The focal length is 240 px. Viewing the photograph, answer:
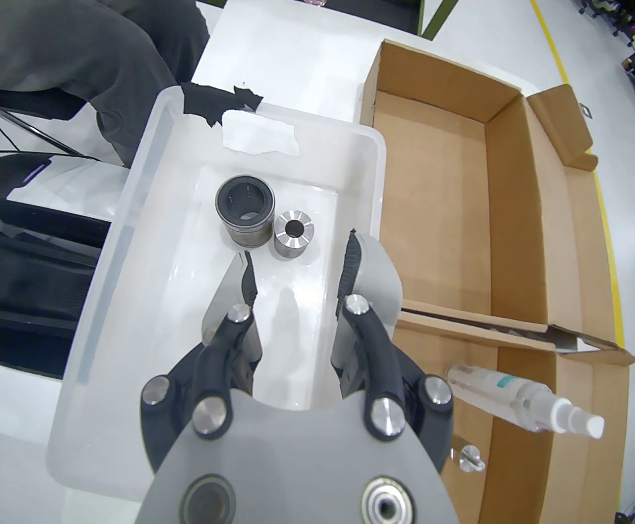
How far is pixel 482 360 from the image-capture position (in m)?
0.276

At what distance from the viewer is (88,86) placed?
36.1cm

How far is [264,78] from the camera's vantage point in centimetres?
32.7

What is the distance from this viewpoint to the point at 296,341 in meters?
0.257

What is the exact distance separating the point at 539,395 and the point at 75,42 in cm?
70.4

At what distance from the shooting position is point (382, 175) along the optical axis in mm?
205

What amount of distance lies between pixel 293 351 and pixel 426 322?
0.138 metres

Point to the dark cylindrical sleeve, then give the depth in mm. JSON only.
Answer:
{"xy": [245, 211], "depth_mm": 250}

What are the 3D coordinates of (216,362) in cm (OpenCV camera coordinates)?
(-2.8, 3.3, 7.0)

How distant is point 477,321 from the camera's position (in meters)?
0.217

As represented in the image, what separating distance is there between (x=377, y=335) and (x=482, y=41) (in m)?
2.188

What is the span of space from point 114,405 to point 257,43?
48.4 cm

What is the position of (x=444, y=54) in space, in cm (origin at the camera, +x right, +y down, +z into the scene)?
(23.7, -34.2, 38.6)

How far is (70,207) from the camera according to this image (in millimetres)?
458

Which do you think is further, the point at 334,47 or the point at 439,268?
the point at 334,47

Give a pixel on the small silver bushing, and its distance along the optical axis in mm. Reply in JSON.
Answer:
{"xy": [293, 241], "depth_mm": 227}

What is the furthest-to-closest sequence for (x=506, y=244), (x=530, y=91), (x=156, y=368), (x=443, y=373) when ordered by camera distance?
(x=530, y=91), (x=506, y=244), (x=443, y=373), (x=156, y=368)

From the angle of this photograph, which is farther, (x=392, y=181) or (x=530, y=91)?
(x=530, y=91)

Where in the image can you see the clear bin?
[125,199]

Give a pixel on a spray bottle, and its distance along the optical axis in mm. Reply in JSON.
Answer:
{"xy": [516, 397], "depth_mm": 181}

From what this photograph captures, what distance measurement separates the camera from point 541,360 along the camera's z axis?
0.231 metres
